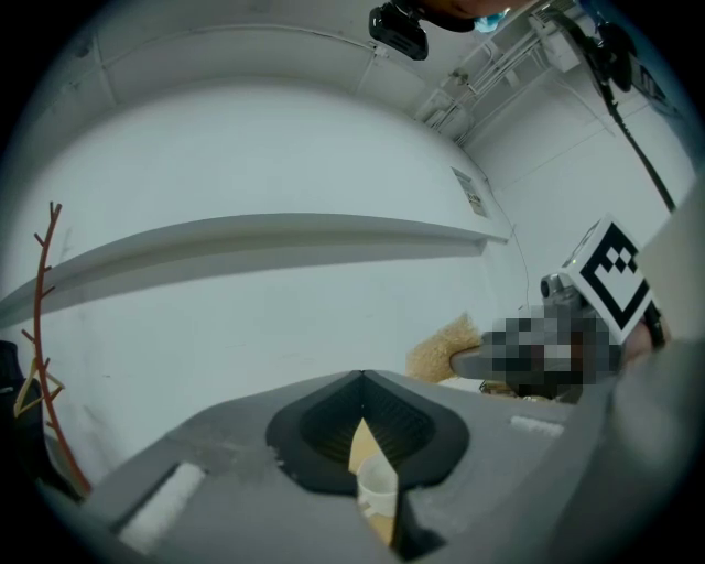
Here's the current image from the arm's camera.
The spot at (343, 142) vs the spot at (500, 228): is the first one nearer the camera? yep
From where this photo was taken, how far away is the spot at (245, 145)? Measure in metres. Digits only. 0.504
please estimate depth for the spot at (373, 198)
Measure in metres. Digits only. 0.700
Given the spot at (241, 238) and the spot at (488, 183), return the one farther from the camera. spot at (488, 183)
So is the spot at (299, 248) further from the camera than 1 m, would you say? nope
